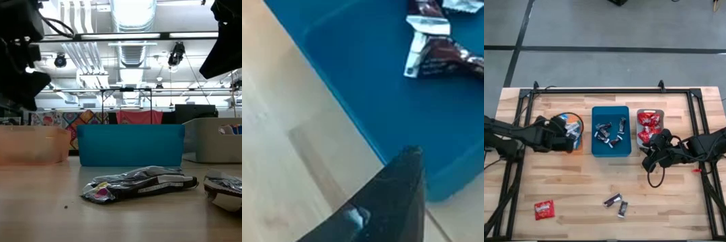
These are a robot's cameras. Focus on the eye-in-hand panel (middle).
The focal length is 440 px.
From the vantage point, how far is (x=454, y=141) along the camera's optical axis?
10.77 inches

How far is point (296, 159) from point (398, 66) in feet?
0.301

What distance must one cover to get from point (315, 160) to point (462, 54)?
11.6 cm

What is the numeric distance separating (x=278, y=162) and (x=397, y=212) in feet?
0.760

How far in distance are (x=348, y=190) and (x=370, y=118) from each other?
0.163ft

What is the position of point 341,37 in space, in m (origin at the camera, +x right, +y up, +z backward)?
(-0.015, 0.062, -0.332)

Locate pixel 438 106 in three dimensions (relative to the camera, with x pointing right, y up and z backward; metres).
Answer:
(0.050, 0.010, -0.288)

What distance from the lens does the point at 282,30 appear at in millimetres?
349

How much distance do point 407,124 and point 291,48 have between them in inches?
4.38

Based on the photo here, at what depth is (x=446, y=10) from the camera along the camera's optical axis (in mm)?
312

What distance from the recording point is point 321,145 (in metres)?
0.294

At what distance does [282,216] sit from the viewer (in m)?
0.277

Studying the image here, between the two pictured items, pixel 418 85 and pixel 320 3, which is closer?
pixel 418 85

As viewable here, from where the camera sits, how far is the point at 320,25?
341mm

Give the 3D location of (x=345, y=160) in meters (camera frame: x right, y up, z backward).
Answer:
(-0.010, -0.024, -0.285)

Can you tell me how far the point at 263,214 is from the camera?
0.281 m

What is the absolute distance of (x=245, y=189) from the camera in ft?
0.956

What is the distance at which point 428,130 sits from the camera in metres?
0.281

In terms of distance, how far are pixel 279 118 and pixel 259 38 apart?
0.075 m
